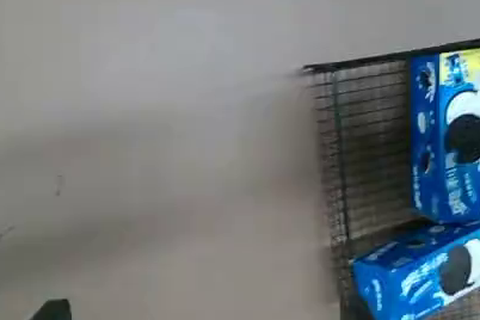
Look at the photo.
<question>Is the box at (423, 270) less than 10 cm away from the gripper tips or not?</question>
<answer>no</answer>
